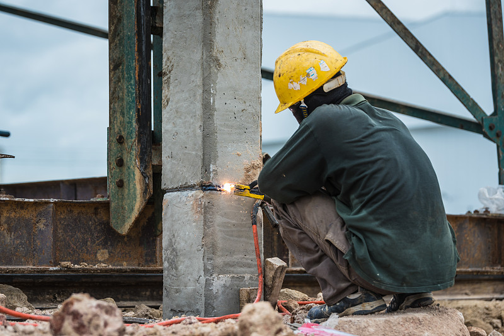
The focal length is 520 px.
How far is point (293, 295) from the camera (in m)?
4.379
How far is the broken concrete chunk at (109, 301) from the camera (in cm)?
423.0
